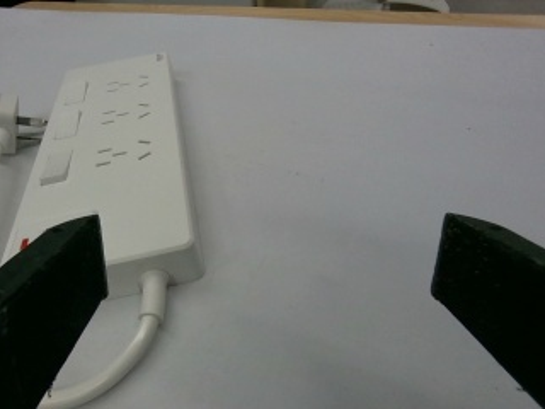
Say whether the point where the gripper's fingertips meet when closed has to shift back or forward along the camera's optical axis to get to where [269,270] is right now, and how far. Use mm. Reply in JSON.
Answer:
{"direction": "forward", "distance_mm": 59}

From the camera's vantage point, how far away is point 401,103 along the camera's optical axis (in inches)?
10.50

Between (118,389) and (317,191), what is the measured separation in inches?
5.28

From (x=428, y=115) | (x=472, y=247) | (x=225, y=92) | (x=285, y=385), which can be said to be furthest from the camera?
(x=225, y=92)

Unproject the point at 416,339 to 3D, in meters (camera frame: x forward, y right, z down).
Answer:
(0.146, 0.054, 0.052)

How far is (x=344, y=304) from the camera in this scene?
0.158 metres

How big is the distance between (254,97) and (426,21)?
239 mm

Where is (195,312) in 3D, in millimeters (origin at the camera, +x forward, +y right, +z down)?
(157, -34, 47)

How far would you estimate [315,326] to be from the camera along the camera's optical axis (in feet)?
0.496

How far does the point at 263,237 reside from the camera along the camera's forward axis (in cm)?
18.5

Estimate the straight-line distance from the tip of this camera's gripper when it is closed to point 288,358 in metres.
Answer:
0.060

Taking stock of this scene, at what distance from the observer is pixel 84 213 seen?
0.168m

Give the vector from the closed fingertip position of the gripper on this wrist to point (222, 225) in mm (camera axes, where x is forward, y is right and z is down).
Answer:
(79, -24, 5)

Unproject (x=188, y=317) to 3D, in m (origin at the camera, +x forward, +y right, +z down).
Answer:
(0.155, -0.036, 0.048)

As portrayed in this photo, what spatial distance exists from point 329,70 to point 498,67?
12.4cm

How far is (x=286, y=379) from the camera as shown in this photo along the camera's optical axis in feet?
0.448

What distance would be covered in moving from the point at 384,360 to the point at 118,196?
136mm

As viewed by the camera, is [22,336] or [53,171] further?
[53,171]

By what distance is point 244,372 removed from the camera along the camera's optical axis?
13.8 centimetres

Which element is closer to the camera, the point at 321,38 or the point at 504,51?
the point at 504,51

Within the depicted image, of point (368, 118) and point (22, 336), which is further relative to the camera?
point (368, 118)

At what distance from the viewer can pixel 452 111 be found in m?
0.255

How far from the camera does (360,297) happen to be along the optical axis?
6.29 inches

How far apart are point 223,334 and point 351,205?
0.309 feet

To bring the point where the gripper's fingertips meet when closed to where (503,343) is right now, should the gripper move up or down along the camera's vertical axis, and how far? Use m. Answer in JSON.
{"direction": "down", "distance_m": 0.022}

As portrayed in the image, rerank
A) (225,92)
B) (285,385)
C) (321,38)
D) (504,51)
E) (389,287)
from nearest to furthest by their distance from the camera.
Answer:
(285,385) → (389,287) → (225,92) → (504,51) → (321,38)

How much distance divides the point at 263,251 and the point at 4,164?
0.199 metres
